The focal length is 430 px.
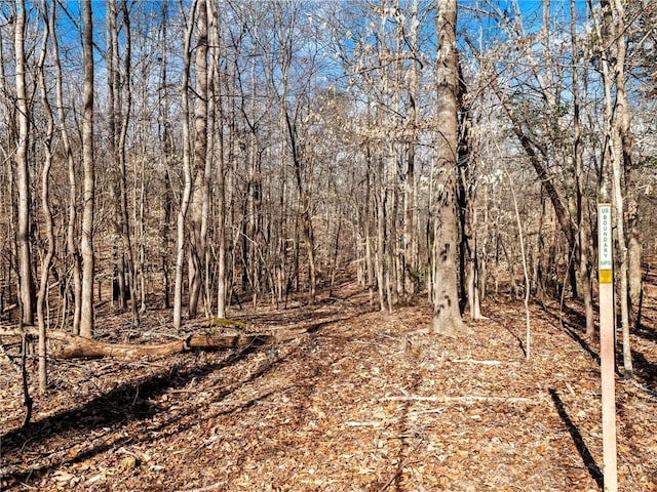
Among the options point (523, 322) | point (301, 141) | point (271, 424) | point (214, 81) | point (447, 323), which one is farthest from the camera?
point (301, 141)

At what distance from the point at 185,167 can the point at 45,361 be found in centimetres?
430

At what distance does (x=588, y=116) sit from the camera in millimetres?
9227

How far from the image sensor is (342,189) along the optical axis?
26.3m

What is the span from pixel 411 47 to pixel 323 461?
599 cm

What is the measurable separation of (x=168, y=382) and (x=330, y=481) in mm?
3166

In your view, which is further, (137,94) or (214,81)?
(137,94)

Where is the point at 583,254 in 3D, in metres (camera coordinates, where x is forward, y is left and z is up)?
(7.50, -4.42, -0.15)

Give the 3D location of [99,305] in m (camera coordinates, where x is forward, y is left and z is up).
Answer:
(17.42, 9.24, -2.42)

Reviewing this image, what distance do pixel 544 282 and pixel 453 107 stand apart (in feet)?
25.6

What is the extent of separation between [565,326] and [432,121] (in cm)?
468

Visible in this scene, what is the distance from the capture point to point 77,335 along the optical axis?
21.8 ft

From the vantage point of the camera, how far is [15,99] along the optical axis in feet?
15.8

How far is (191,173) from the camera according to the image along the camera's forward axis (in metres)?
8.58

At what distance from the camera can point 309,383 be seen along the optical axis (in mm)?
5613

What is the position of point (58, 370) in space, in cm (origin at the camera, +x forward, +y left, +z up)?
(610, 382, -176)

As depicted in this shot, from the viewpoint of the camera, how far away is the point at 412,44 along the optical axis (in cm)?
693

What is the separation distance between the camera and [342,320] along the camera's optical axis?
1010 centimetres

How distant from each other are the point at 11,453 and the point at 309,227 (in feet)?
39.1

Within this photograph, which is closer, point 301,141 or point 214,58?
point 214,58

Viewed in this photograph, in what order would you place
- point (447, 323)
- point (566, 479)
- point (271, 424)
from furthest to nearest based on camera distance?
1. point (447, 323)
2. point (271, 424)
3. point (566, 479)

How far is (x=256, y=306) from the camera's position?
572 inches

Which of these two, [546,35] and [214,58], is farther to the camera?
[214,58]
